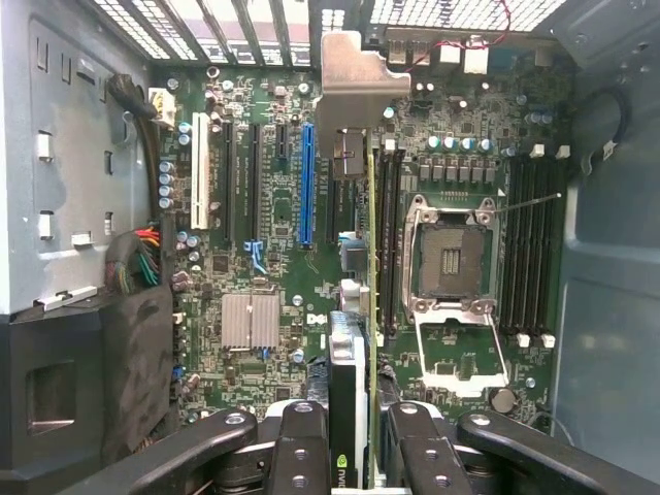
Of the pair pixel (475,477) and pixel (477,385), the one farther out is pixel (477,385).
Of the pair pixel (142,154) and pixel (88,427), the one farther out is pixel (142,154).
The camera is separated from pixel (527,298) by 32.8 centimeters.
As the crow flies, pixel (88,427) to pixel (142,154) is 19.2 centimeters.
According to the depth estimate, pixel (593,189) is 29.9 centimeters from the camera.
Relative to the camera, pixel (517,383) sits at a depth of 33.6 centimeters.
